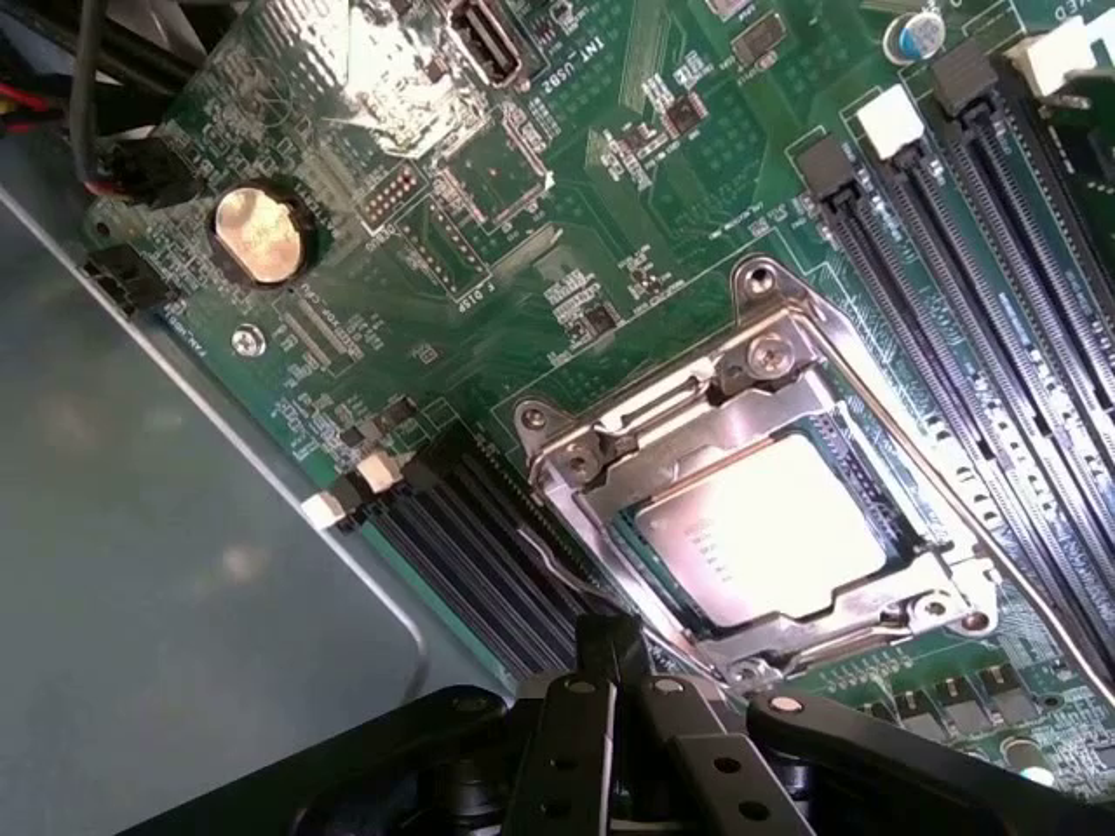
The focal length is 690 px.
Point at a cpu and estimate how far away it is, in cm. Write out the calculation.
Pixel: (760, 521)
Opposite edges: (684, 586), (850, 495)
Apparent size = √((850 - 684)² + (586 - 495)²) = 189 px
Real size ≈ 4.2 cm
Distance from the camera = focal length · real size / apparent size = 690 · 4.2 / 189 = 15.3 cm
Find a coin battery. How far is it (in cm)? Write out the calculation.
Pixel: (262, 235)
Opposite edges: (263, 183), (263, 288)
Apparent size = 288 - 183 = 105 px
Real size ≈ 2.2 cm
Distance from the camera = focal length · real size / apparent size = 690 · 2.2 / 105 = 14.5 cm
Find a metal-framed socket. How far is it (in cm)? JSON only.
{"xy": [767, 357], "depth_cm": 13.3}
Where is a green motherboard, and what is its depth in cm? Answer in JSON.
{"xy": [521, 192], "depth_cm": 13.4}
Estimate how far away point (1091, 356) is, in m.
0.120
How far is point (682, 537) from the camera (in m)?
0.153
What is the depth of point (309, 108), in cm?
13.5
